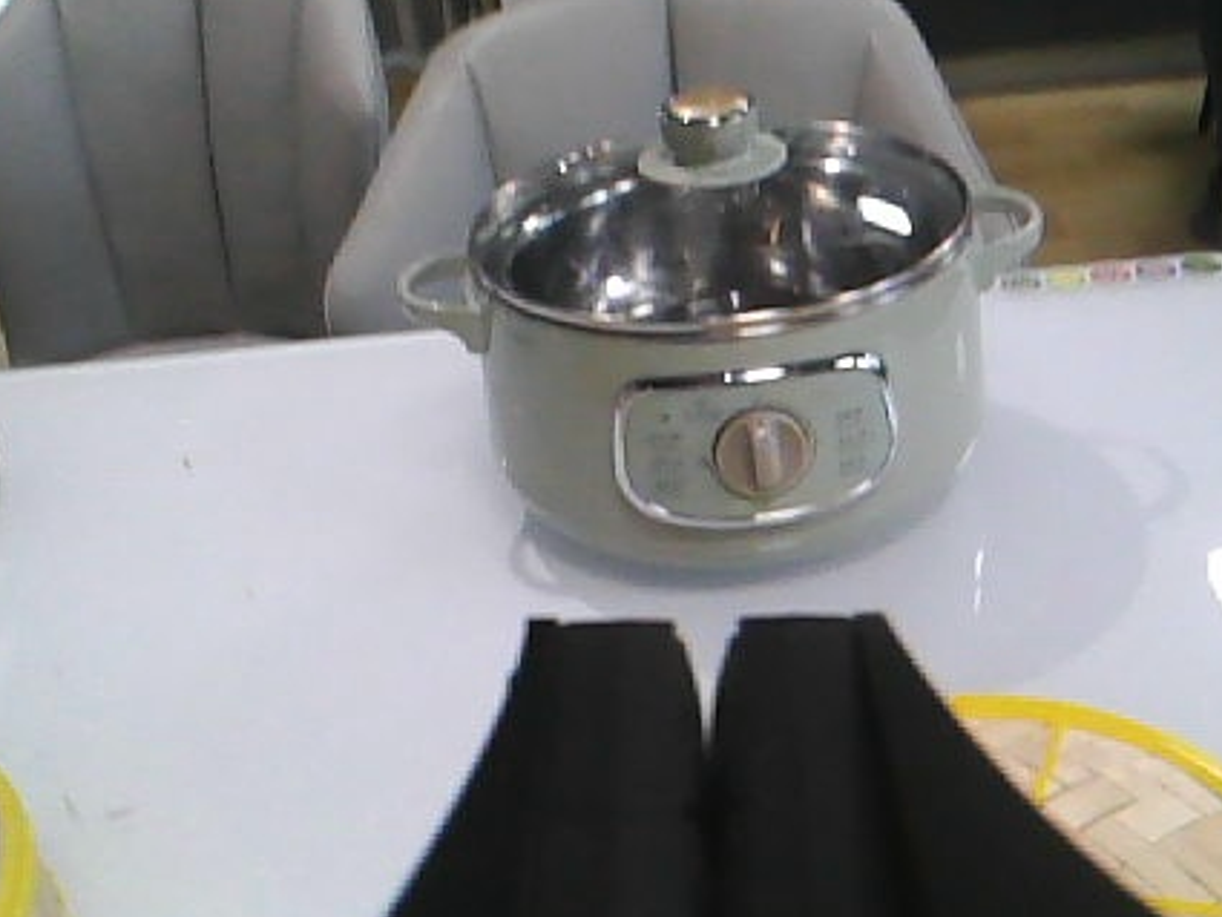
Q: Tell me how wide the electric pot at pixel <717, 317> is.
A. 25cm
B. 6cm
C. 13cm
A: A. 25cm
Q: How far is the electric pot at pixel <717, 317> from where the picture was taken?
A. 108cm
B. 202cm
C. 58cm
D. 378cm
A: C. 58cm
